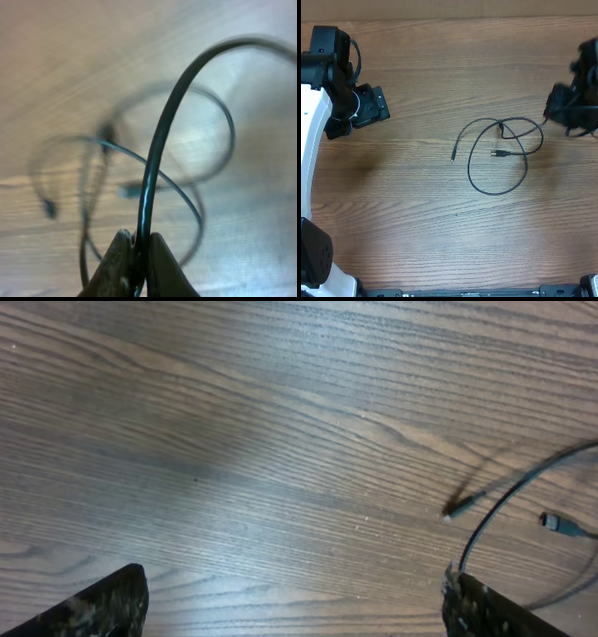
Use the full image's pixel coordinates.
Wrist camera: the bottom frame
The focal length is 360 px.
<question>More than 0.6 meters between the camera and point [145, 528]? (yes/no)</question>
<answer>no</answer>
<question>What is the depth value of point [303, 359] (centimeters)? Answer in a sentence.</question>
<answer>From the lens, point [303, 359] is about 24.9 centimeters away.</answer>
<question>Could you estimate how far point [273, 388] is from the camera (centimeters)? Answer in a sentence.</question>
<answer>The depth of point [273, 388] is 25.3 centimeters.</answer>
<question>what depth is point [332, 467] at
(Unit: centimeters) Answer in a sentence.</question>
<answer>From the viewpoint of this photo, point [332, 467] is 28.1 centimeters away.</answer>
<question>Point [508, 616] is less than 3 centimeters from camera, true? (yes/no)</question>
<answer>no</answer>
